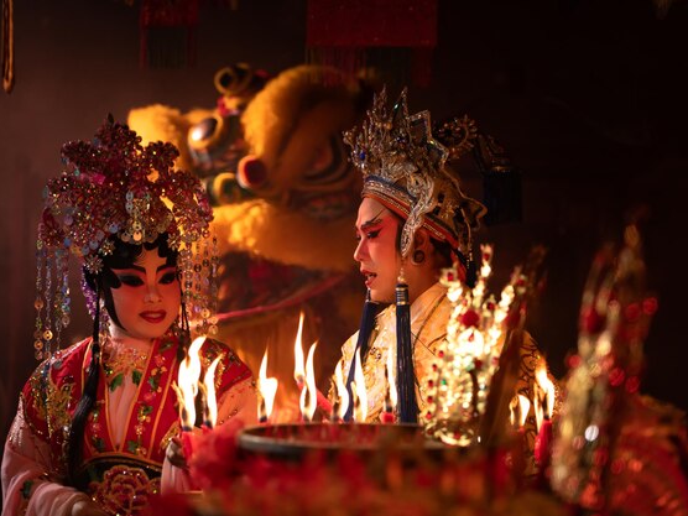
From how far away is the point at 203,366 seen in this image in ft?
10.6

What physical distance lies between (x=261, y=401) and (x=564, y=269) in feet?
6.43

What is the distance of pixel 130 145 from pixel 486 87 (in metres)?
1.55

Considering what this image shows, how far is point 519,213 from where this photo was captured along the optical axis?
329 cm

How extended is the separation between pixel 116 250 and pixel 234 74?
1.40 meters

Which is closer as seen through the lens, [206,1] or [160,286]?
[160,286]

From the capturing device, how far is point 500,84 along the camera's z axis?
4286 mm

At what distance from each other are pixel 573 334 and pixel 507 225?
1.57 ft

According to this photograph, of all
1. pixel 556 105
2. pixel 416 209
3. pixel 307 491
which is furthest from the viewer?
pixel 556 105

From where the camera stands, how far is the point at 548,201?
13.9 feet

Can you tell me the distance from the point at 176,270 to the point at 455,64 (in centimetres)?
155

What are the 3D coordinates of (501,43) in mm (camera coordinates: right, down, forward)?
(600, -814, 4305)

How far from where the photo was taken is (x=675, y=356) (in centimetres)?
410

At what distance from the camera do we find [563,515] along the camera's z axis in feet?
5.32

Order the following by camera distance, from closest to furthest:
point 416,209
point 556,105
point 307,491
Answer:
point 307,491 → point 416,209 → point 556,105

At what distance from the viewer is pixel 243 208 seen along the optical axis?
4437 mm

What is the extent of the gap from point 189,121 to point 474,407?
2.65 m

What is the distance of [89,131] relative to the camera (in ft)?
14.7

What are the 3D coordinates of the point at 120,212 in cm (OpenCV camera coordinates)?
(-65, -13, 328)

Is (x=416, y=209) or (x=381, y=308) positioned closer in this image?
(x=416, y=209)

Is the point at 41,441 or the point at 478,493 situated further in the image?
the point at 41,441

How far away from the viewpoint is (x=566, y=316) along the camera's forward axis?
424cm

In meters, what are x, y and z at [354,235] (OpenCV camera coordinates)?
(0.04, -0.09, 4.41)
